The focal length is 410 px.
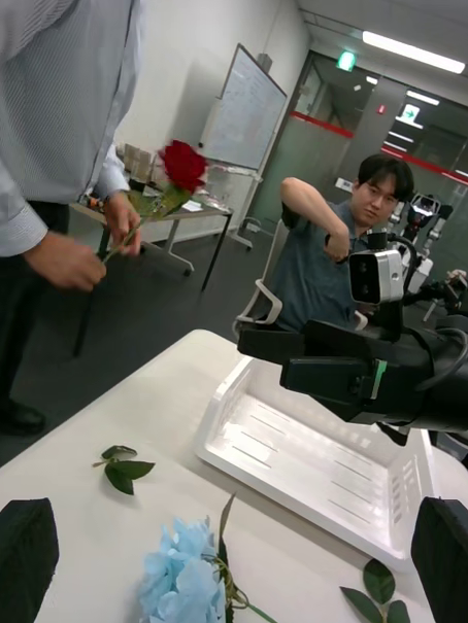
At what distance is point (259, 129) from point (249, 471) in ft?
14.16

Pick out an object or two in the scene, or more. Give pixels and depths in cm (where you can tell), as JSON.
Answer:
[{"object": "red flower", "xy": [182, 164]}, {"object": "blue flower", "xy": [182, 589], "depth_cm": 36.3}]

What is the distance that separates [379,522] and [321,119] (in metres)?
5.82

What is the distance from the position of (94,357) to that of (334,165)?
4.65m

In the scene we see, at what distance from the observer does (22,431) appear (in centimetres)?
153.8

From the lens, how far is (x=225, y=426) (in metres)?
0.73

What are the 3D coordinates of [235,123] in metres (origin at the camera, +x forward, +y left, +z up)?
(3.654, -0.014, 1.715)

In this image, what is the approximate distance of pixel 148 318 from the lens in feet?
8.76

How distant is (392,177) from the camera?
4.334ft

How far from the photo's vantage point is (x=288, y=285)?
1578mm

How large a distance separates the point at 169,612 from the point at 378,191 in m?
1.31

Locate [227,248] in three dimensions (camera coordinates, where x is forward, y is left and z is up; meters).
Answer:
(4.862, 0.080, 0.755)

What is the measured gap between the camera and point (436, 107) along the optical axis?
5068 mm

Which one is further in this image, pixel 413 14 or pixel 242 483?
pixel 413 14

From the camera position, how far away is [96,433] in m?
0.62

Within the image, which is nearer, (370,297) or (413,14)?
(370,297)

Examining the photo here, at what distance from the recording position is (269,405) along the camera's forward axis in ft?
2.75

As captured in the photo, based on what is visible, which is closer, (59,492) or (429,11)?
(59,492)
